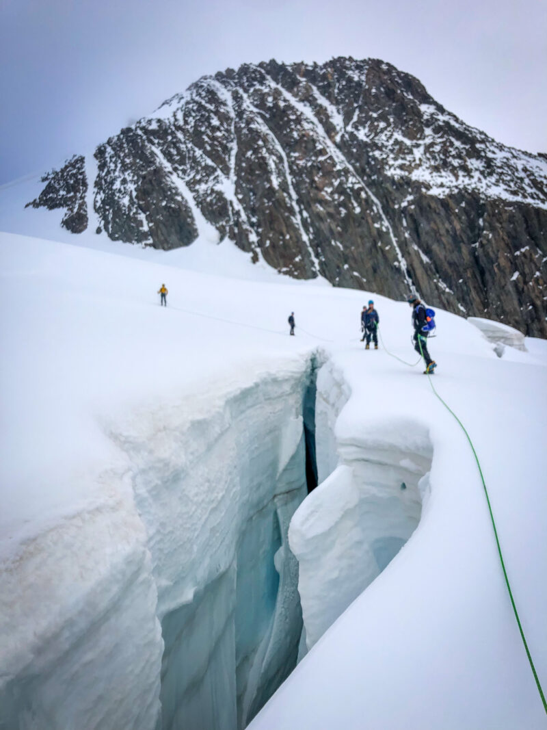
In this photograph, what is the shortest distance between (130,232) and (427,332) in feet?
152

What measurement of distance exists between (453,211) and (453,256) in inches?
204

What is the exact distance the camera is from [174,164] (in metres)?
47.6

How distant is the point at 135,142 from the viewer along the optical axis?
50.4m

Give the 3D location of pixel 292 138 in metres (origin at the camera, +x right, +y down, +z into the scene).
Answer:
(2.42, -29.15, 44.94)

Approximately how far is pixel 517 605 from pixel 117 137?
226 ft

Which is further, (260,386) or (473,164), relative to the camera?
(473,164)

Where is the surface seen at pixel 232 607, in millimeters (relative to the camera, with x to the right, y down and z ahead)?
(-547, 3261, 4688)

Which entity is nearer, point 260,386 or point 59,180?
point 260,386

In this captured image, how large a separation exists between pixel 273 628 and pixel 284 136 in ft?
173

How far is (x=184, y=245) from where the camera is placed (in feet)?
140

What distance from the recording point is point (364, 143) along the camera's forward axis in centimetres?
4356

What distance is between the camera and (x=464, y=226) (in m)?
39.0

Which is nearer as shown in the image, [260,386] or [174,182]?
[260,386]

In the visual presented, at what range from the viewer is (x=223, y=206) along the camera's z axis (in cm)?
4331

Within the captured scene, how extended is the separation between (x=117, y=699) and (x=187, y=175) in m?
53.4

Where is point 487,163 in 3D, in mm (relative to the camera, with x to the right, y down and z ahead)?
(25818, -24290, 42156)

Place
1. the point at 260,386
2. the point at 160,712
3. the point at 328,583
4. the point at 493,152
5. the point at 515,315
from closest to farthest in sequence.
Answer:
the point at 160,712, the point at 328,583, the point at 260,386, the point at 515,315, the point at 493,152

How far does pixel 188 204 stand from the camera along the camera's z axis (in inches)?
1737

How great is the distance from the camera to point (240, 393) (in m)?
5.41

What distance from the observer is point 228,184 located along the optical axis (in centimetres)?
4475

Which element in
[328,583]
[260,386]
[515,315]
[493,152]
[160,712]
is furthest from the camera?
[493,152]

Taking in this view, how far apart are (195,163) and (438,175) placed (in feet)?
101
